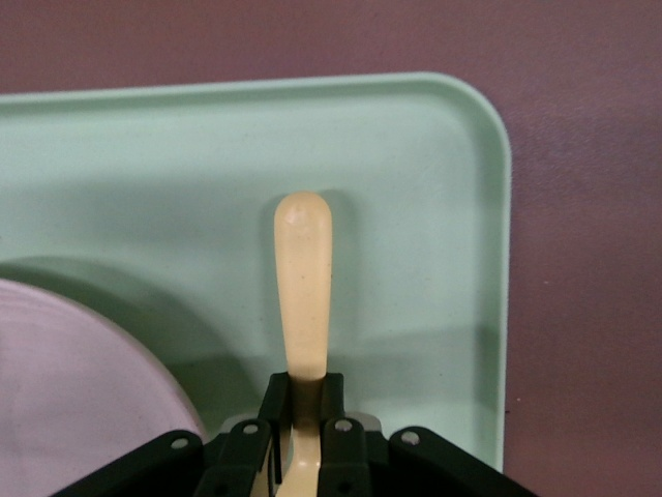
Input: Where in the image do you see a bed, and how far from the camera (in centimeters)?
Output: bed not found
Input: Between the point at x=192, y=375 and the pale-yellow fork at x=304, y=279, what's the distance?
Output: about 7.8 centimetres
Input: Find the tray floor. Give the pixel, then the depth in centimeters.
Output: x=415, y=206, 16.3 centimetres
